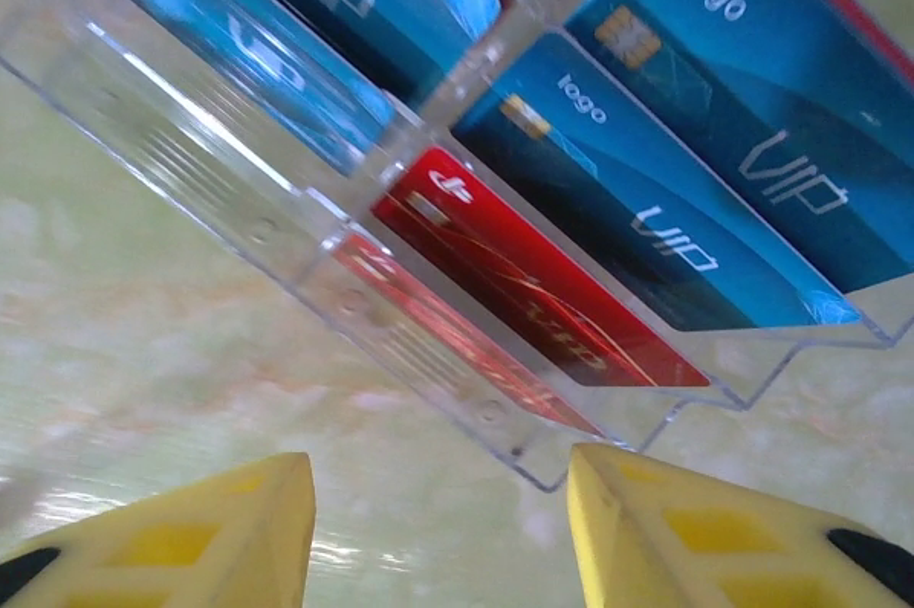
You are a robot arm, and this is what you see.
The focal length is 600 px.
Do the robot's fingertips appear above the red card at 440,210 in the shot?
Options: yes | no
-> no
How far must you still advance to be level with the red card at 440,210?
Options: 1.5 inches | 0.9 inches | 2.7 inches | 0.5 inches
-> 2.7 inches
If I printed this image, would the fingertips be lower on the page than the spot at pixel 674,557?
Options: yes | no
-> no
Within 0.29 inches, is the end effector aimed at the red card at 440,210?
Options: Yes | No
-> No
